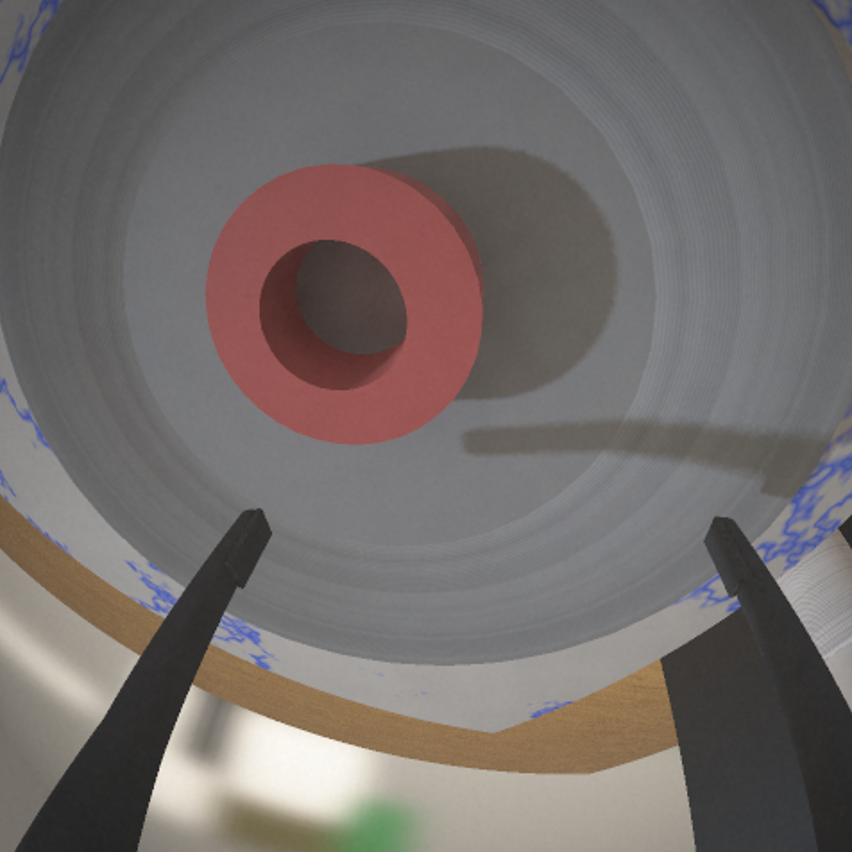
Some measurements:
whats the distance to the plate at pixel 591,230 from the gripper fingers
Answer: Close to 7.1 cm.
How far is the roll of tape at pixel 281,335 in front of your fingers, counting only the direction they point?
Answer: Estimated 1.8 cm.
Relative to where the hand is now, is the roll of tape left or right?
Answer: Confirmed: left.
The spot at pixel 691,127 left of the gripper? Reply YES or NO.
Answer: NO.
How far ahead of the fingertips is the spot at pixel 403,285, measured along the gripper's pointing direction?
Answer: 1.1 cm ahead.
